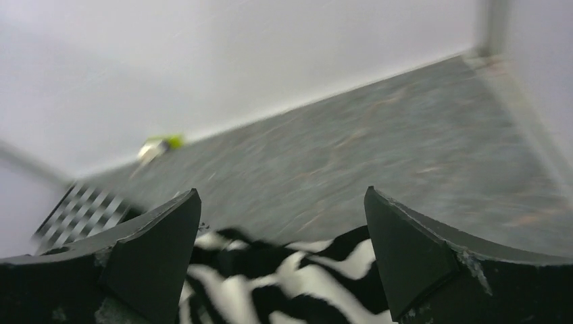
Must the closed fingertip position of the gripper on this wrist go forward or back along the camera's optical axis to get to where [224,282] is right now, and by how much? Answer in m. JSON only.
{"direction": "forward", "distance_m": 0.149}

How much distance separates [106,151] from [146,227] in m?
0.868

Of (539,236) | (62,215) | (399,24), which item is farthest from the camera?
(62,215)

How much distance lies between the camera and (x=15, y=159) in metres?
0.839

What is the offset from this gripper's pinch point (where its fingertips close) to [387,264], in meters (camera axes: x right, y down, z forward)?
(0.043, 0.024, -0.033)

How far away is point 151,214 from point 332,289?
0.248 m

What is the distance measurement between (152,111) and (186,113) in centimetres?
8.2

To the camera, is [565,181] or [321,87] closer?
[565,181]

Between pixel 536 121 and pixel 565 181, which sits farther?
pixel 536 121

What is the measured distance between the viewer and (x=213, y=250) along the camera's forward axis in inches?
14.39

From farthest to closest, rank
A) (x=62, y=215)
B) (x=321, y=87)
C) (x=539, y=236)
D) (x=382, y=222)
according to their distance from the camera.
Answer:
(x=62, y=215) → (x=321, y=87) → (x=539, y=236) → (x=382, y=222)

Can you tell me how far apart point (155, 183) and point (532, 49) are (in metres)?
0.758

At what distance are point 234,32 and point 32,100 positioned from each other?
0.535 meters

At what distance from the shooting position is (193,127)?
2.412ft

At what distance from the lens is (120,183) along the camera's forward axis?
78.0cm

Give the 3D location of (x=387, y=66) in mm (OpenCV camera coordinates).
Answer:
(203, -192, 577)

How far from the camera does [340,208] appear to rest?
46.0 centimetres

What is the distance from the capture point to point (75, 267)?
60 mm

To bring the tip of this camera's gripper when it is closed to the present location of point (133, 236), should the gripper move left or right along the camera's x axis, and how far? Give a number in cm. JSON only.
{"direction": "left", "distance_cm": 4.3}

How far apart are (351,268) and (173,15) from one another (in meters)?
0.504

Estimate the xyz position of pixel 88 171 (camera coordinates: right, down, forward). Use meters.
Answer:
(-0.611, 0.027, 0.900)

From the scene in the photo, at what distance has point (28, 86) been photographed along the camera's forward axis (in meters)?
0.652

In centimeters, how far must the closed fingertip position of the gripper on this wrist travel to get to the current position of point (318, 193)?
35.0

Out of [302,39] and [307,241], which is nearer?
[307,241]

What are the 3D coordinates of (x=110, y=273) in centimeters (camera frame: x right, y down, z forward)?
(-4.4, 2.8, 7.2)

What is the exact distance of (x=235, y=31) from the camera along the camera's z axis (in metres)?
0.534

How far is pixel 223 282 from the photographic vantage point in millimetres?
299
